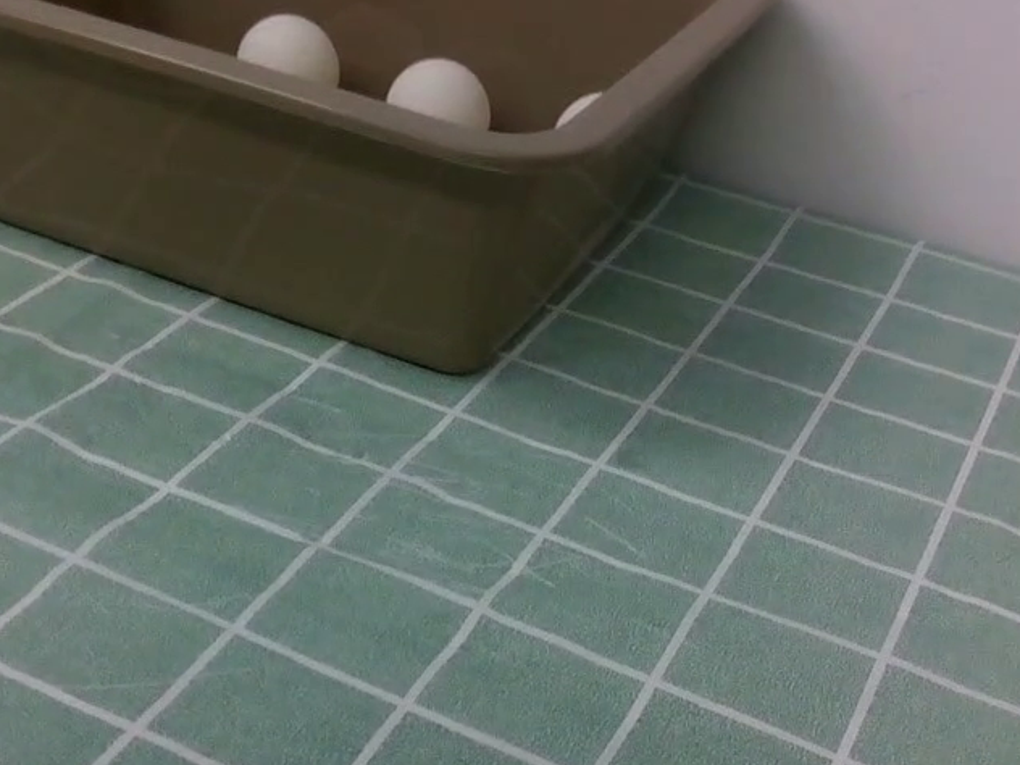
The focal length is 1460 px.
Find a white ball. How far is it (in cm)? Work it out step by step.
Location: (280, 33)
Opposite edges: (247, 31), (338, 58)
Size in the image = √((338 - 247)² + (58 - 31)²) = 95 px
Actual size ≈ 3.6 cm
Depth = focal length · actual size / size in the image = 1460 · 3.6 / 95 = 55.3 cm
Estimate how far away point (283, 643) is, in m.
0.356
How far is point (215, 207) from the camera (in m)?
0.446
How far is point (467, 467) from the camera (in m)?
0.420
